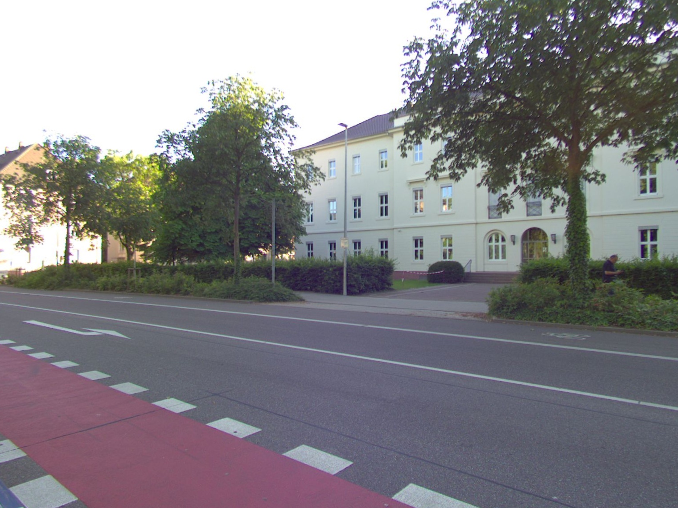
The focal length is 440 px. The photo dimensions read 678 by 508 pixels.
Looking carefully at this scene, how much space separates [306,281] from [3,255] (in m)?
45.4

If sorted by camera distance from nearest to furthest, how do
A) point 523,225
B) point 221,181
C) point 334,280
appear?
point 221,181
point 334,280
point 523,225

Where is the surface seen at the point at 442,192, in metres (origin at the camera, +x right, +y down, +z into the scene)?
(8.45, -4.92, 36.57)

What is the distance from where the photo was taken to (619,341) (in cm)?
882

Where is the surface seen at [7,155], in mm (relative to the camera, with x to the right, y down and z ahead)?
(-46234, -13392, 61185)

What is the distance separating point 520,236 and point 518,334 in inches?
970

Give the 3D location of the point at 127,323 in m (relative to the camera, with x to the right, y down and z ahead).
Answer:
(-5.38, 1.70, 11.21)

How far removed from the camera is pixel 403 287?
28.5 meters

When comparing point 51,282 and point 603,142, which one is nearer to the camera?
point 603,142

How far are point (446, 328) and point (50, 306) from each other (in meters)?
14.2

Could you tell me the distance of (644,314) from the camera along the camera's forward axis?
1052 centimetres

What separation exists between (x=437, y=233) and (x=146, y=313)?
26.8m

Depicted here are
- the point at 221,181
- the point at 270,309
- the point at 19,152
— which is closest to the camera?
the point at 270,309

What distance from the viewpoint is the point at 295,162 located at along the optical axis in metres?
20.4

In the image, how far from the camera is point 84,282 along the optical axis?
2903 cm

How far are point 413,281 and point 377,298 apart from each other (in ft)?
44.4

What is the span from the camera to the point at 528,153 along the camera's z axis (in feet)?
37.2

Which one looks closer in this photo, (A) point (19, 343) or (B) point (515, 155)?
(A) point (19, 343)

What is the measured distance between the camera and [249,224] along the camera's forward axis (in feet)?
109

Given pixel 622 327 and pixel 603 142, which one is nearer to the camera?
pixel 622 327

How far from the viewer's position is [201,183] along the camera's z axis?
19.8 meters

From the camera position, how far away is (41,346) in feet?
25.9

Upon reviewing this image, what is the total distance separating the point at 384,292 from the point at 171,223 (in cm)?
1682
